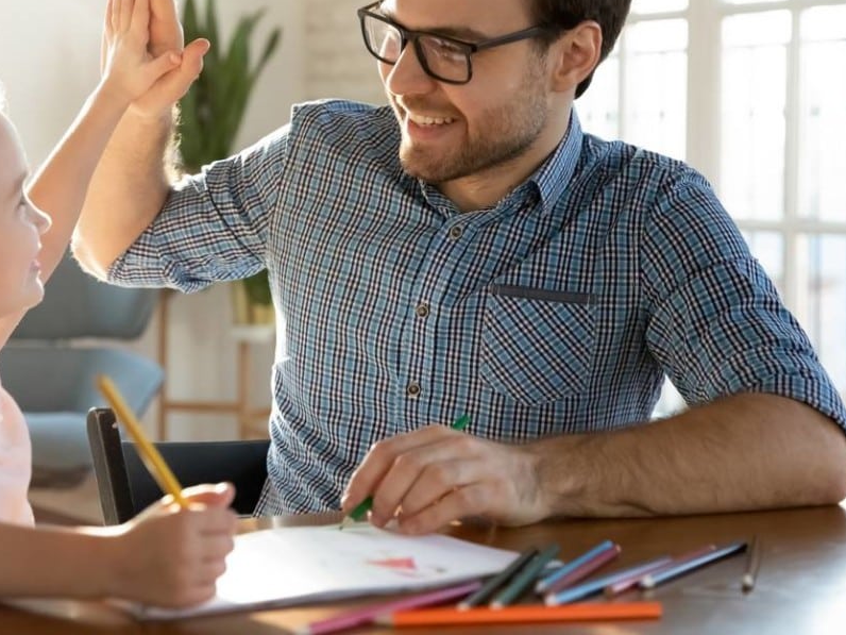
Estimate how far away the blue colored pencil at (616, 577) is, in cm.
118.5
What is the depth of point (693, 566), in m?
1.263
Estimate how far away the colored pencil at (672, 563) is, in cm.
120.7
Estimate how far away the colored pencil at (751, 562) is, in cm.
127.0
